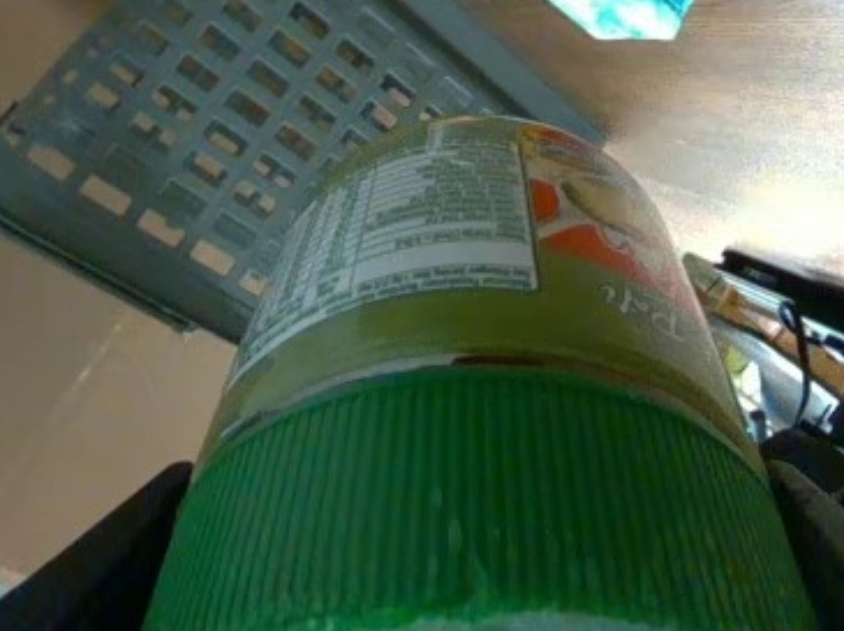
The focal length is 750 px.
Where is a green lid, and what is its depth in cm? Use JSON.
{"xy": [470, 507], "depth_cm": 5.9}
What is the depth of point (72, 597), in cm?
6.2
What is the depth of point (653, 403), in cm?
7.2
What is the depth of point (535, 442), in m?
0.064
